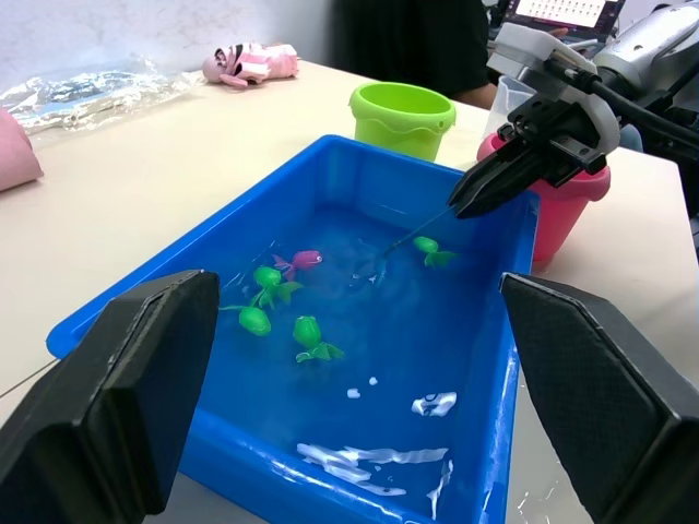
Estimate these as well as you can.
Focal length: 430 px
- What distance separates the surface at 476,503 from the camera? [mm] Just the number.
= 144
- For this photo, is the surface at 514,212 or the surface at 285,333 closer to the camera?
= surface at 285,333
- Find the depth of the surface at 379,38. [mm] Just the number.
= 909
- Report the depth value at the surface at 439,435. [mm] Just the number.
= 229
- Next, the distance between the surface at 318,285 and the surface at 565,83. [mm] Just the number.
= 203
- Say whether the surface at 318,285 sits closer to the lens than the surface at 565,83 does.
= No
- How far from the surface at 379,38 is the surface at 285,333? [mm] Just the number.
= 831
